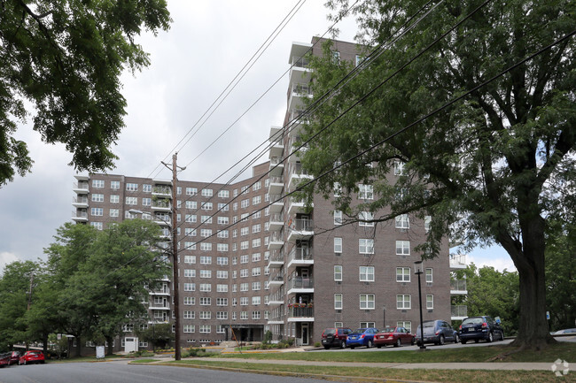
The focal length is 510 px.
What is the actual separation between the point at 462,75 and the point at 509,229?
19.7 feet

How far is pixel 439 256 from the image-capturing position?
175ft

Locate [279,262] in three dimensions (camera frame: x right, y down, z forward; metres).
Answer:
(-1.07, 9.01, 64.50)

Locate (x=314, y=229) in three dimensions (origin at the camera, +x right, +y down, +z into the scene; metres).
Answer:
(2.41, 3.52, 46.84)

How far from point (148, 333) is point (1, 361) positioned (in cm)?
2426

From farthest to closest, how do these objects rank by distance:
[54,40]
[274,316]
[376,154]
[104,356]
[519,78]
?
[274,316] → [104,356] → [376,154] → [519,78] → [54,40]

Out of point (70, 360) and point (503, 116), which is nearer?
point (503, 116)

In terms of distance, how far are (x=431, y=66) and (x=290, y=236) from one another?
114 feet

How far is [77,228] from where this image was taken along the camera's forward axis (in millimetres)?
61812

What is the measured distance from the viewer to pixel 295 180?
93.7ft

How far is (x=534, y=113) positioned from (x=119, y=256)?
4646 cm

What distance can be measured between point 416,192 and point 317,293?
31668mm

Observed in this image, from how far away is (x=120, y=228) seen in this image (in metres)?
57.8

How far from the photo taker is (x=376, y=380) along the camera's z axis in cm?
1447

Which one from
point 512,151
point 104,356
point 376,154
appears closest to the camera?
point 512,151

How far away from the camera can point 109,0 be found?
10.3 metres

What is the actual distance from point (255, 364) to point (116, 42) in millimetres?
15959

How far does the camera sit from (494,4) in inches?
656

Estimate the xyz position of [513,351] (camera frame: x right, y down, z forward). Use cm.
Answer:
(809, 575, 1820)

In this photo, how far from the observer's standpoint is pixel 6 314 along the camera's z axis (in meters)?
60.9

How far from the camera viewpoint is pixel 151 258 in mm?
55031

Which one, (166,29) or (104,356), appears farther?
(104,356)

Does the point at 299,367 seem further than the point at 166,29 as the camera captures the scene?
Yes
